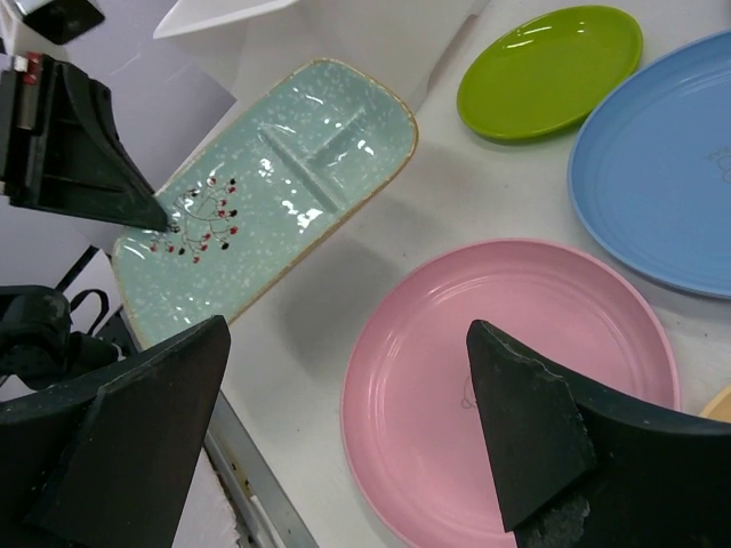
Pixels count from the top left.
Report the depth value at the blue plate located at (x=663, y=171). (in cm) 29.2 centimeters
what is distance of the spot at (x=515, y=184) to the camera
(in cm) 35.4 centimeters
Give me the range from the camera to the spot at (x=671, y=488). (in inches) 2.1 inches
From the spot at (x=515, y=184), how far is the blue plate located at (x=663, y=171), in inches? 3.9 inches
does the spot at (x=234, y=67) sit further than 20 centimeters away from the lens yes
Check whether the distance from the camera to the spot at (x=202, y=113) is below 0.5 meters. no
